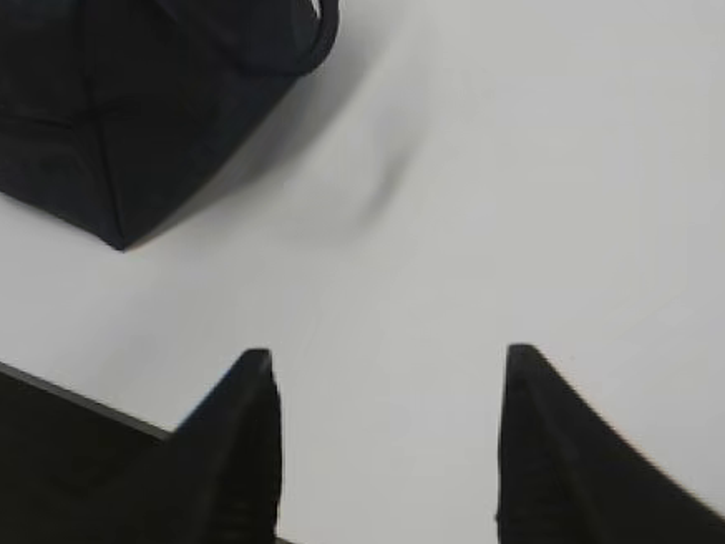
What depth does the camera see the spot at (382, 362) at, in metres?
That's 0.449 m.
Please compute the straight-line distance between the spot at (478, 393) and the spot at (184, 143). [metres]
0.225 m
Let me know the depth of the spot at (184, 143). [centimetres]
48.6 cm, roughly.
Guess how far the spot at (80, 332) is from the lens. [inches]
The depth is 18.2 in.
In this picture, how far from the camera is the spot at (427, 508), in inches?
Approximately 15.9 in.
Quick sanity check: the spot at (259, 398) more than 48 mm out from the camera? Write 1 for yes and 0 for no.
1
